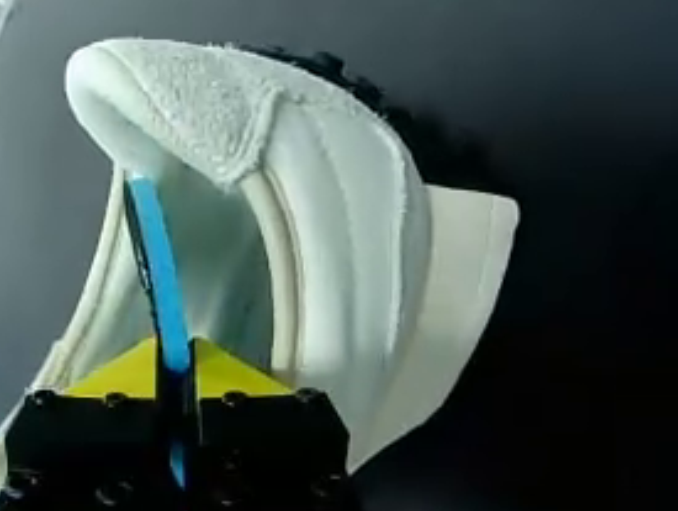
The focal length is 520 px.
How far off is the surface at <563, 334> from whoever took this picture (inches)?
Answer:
Approx. 5.6 inches.
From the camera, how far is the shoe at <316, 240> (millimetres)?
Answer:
Approx. 96 millimetres.
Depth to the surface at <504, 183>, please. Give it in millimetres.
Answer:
Approx. 158 millimetres.
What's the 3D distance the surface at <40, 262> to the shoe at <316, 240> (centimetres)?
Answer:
Approx. 33.0 centimetres.
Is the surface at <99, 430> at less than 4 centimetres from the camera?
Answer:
No.
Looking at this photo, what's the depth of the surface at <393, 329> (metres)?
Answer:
Approx. 0.108 metres.
